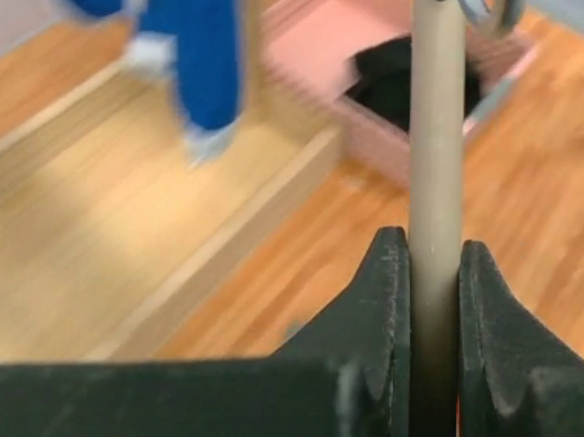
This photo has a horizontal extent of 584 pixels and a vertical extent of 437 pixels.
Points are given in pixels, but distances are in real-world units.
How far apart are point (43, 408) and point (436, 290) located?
0.090 metres

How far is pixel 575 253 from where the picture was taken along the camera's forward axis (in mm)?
636

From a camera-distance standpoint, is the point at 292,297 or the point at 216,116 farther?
the point at 292,297

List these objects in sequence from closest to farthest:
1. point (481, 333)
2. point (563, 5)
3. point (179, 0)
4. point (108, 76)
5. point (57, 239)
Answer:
point (481, 333) < point (179, 0) < point (57, 239) < point (108, 76) < point (563, 5)

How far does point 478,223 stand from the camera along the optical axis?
0.660 meters

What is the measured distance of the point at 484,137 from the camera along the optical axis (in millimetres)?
719

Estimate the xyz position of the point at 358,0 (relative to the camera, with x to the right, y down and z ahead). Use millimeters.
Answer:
(82, -275, 827)

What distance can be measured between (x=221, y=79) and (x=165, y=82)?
1.537 feet

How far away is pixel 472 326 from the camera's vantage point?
3.62 inches

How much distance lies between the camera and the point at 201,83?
12.84 inches

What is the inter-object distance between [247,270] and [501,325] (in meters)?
0.562

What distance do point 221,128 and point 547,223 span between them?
0.435m

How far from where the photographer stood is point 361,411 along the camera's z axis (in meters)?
0.043

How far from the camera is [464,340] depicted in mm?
90

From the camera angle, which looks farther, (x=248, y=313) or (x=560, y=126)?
(x=560, y=126)

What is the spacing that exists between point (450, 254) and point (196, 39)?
0.734ft

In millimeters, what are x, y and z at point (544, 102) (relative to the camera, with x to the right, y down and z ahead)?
(297, -137, 743)

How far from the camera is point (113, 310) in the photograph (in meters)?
0.628

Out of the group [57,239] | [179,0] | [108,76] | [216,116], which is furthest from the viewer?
[108,76]

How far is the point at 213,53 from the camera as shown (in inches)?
12.41

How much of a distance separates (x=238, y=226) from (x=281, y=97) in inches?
6.29

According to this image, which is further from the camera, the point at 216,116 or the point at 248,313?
the point at 248,313

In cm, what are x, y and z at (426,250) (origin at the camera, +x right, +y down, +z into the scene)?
(2.5, 0.6, 12.1)
